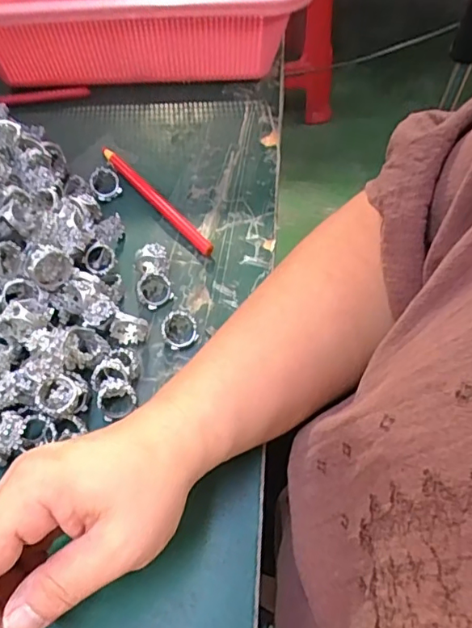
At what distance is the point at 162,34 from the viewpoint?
415 millimetres

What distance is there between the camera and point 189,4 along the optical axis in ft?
1.295

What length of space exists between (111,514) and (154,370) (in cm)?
12.8

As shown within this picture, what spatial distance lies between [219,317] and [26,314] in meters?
0.121

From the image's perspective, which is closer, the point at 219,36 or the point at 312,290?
the point at 312,290

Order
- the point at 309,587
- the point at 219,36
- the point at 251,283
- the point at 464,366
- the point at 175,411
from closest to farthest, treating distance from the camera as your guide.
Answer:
the point at 464,366, the point at 175,411, the point at 309,587, the point at 251,283, the point at 219,36

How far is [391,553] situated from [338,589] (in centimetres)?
6.6

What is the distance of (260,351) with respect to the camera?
267 mm

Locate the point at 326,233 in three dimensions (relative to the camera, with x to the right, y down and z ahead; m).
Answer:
(0.052, -0.047, 0.316)

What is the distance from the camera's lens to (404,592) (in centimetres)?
18.4

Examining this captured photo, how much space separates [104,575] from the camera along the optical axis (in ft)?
0.650

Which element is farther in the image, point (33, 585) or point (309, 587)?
point (309, 587)

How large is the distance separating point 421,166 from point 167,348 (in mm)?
173

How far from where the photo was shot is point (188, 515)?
0.272 metres

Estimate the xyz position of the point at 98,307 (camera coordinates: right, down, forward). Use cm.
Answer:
(-8.3, -0.3, 31.0)

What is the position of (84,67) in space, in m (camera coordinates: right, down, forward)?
(-0.129, -0.209, 0.443)

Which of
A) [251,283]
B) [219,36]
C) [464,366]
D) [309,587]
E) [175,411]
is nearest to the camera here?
[464,366]

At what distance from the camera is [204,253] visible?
36.5 centimetres

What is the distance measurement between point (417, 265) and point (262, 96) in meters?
0.261

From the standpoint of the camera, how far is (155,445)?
0.732ft

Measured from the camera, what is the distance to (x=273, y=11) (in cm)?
39.8

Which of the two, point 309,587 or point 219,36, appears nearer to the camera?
point 309,587

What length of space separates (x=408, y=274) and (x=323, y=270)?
4.4 centimetres
